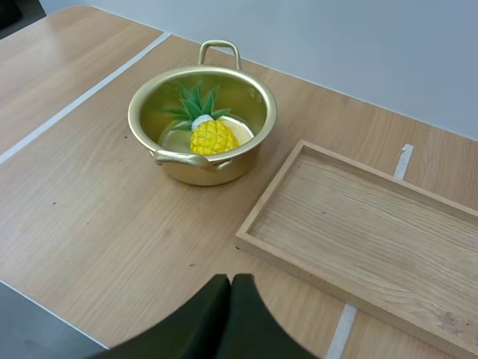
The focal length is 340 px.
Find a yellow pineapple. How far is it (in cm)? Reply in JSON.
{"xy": [212, 135], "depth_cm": 37.4}
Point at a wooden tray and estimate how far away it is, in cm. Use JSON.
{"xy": [383, 237], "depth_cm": 36.7}
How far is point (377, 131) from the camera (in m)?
0.479
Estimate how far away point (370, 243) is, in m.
0.362
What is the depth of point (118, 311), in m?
0.314
